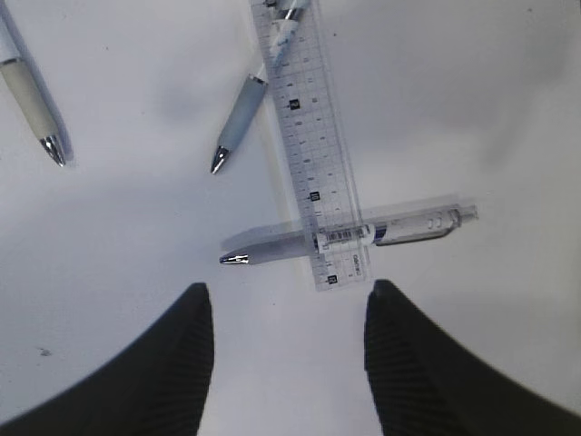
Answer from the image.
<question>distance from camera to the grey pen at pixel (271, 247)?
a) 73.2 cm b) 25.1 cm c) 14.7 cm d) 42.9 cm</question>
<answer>b)</answer>
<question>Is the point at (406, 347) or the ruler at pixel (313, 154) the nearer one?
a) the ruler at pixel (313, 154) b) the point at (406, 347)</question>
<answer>b)</answer>
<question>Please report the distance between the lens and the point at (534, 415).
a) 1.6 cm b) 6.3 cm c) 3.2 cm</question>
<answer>b)</answer>
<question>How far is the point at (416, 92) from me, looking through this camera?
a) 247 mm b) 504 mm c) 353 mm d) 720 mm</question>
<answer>a)</answer>
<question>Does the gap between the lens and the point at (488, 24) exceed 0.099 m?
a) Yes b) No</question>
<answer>a)</answer>
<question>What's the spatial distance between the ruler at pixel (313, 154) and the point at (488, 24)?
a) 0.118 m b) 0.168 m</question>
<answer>a)</answer>
